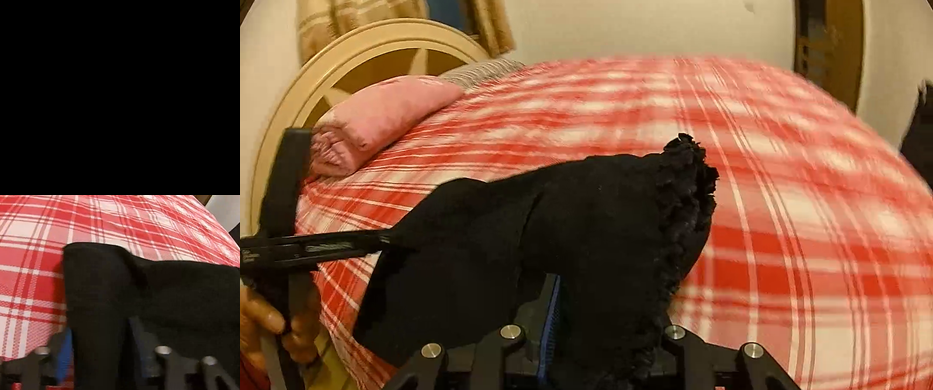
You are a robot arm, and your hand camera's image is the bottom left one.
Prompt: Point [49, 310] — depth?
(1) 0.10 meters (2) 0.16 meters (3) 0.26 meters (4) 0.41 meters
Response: 2

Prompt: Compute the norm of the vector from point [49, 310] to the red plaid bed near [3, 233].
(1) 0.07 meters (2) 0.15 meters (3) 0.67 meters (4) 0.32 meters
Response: 2

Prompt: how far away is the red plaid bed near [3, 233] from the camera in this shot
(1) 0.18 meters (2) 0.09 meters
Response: 1

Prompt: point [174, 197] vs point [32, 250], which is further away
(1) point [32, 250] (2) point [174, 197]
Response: 2

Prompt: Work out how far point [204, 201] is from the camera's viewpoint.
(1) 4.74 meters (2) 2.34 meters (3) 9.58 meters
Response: 2

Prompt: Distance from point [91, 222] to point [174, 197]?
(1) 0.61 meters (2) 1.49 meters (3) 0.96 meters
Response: 1

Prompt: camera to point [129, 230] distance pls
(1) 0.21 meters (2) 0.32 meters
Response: 2

